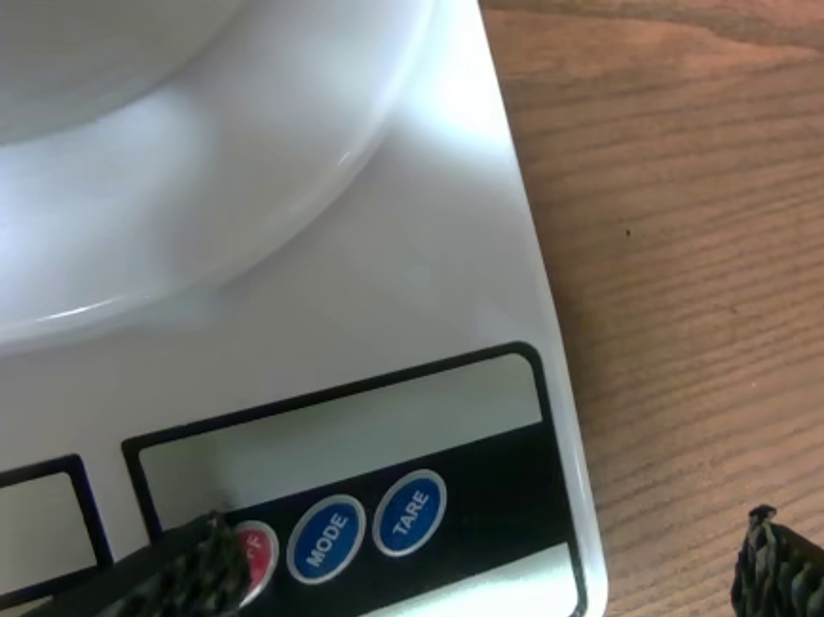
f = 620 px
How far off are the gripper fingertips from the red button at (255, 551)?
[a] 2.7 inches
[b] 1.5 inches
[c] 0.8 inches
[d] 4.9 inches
b
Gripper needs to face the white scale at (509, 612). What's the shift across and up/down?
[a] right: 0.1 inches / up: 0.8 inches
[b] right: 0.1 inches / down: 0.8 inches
b
